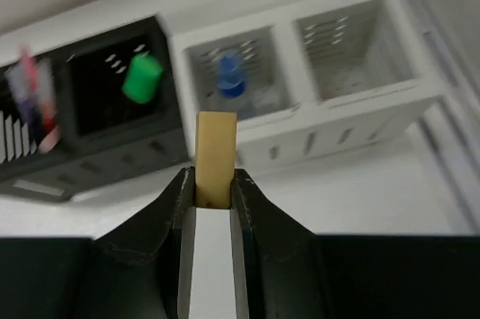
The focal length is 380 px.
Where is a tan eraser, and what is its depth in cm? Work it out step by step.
Location: (216, 127)
Edges: (213, 207), (216, 112)
Size in the image = sqrt((216 - 213)^2 + (207 - 112)^2) = 95 px
Physical size ≈ 3.2 cm
Depth = focal length * physical size / size in the image = 380 * 3.2 / 95 = 12.8 cm
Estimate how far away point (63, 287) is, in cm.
3.2
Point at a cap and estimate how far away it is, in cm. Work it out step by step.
Location: (145, 69)
Edges: (135, 102), (150, 55)
Size in the image = sqrt((150 - 135)^2 + (102 - 55)^2) = 49 px
Physical size ≈ 4.0 cm
Depth = focal length * physical size / size in the image = 380 * 4.0 / 49 = 31.0 cm
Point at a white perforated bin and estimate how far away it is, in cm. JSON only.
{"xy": [338, 66], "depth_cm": 39.4}
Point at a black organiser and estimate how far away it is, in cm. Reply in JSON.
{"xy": [115, 139], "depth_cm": 30.0}
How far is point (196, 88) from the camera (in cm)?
31.4
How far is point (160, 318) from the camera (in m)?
0.06
